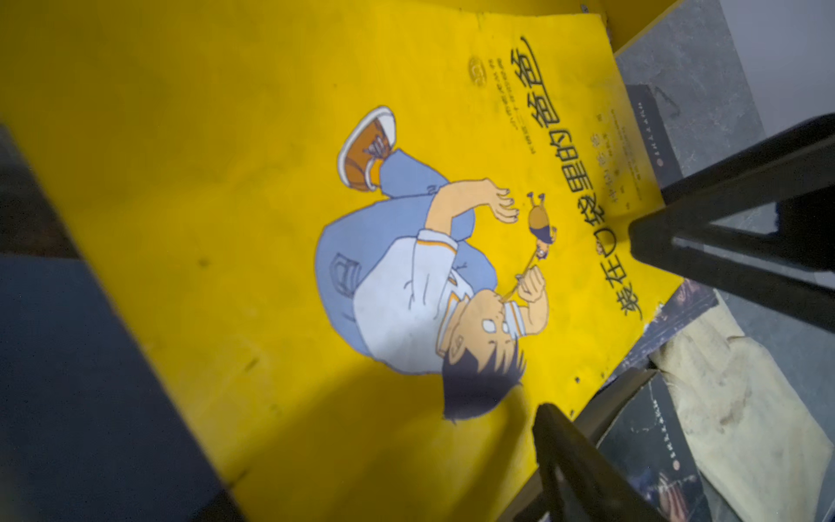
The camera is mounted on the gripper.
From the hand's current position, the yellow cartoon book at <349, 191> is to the left.
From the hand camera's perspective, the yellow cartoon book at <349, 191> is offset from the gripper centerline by 0.067 m up.
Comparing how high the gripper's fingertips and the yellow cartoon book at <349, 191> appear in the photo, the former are lower.
